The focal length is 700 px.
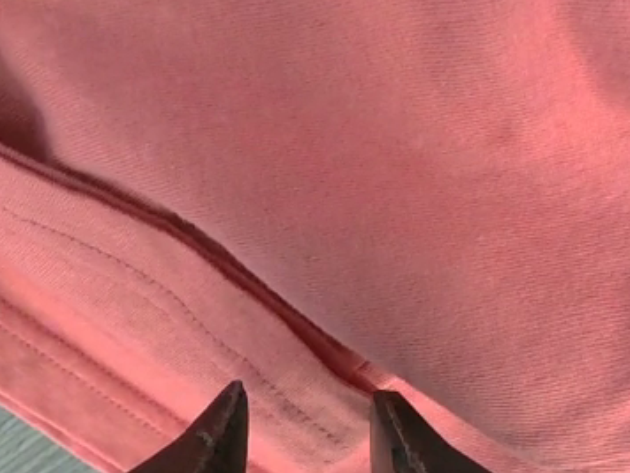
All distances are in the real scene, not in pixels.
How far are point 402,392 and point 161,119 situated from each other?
0.258 ft

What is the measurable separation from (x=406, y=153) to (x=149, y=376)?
0.100 metres

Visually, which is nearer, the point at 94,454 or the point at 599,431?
the point at 599,431

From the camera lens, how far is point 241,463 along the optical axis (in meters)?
0.127

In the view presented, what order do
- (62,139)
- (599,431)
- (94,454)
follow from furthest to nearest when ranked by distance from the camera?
(94,454)
(62,139)
(599,431)

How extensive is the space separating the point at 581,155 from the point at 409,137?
0.100 feet

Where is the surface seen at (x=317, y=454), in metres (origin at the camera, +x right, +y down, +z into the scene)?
(0.001, 0.050, 0.156)

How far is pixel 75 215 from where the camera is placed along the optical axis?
0.454 ft

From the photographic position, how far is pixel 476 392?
116 millimetres

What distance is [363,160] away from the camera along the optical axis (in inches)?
5.01

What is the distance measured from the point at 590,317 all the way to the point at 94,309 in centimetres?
10.6

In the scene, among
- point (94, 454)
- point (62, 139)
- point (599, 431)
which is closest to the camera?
point (599, 431)

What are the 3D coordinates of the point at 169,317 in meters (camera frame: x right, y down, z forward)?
(-0.032, 0.018, 0.154)

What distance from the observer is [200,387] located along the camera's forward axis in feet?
0.528

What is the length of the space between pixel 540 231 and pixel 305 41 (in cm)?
5.3

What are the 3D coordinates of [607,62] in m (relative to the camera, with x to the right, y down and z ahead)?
(0.047, -0.028, 0.114)

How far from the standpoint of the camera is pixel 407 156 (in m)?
0.128

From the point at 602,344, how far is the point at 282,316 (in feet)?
0.215

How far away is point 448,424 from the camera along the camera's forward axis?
16.3 cm

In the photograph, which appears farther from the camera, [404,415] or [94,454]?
[94,454]

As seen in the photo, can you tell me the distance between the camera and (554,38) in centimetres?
11.4

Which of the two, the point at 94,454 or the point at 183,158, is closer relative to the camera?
the point at 183,158

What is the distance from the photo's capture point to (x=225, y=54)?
0.129m
